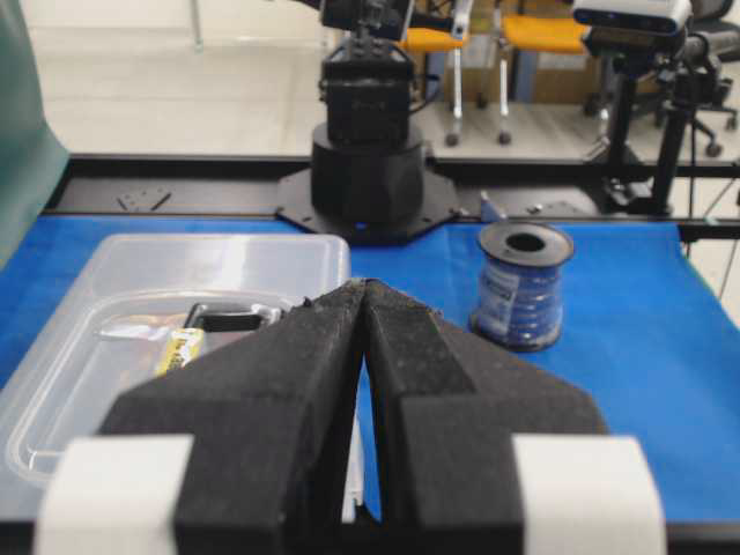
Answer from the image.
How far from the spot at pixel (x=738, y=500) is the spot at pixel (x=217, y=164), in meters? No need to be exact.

0.84 meters.

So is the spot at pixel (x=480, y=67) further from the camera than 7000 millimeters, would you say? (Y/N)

N.

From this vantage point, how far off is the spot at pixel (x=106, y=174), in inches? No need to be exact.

35 inches.

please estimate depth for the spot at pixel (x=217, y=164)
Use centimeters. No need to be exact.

88 centimeters.

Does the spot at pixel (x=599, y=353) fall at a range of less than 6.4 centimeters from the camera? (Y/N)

N.

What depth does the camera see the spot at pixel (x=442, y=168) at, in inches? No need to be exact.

35 inches.

